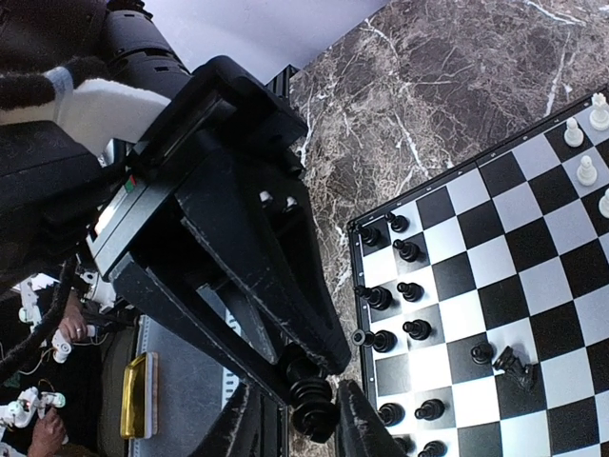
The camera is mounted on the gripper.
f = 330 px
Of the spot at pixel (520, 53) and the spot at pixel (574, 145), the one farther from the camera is the spot at pixel (520, 53).
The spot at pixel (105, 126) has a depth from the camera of 77 millimetres.
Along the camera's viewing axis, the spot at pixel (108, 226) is 105 millimetres out.
